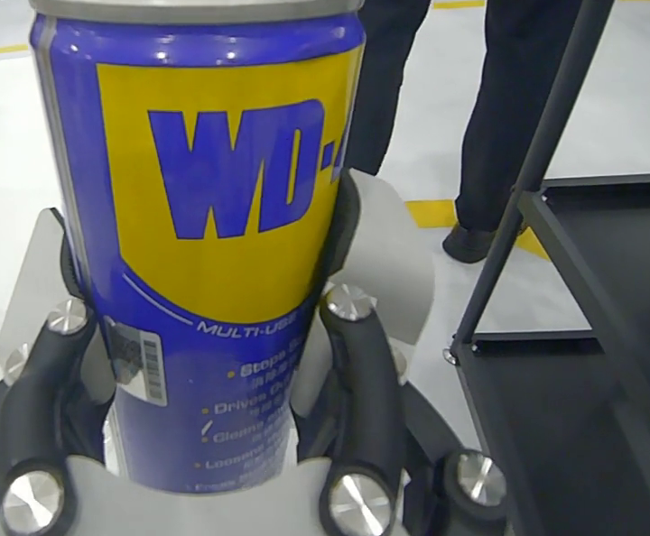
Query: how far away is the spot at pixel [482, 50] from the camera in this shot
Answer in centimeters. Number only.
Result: 169.5
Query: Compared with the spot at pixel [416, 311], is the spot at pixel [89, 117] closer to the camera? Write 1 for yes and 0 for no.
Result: 1
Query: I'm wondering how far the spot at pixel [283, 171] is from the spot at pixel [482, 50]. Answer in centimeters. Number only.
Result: 191.3
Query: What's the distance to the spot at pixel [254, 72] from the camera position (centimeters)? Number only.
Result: 6.2
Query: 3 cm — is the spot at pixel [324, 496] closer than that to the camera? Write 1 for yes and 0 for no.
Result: 0
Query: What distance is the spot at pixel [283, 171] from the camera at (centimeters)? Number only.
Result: 7.5
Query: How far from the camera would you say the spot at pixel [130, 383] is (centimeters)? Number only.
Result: 9.6
